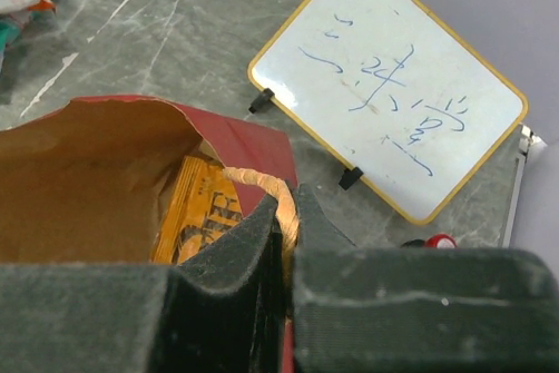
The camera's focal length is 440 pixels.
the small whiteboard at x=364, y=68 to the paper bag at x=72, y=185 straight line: 342 millimeters
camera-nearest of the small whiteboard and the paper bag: The paper bag
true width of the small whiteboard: 210 millimeters
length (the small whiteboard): 298 millimeters
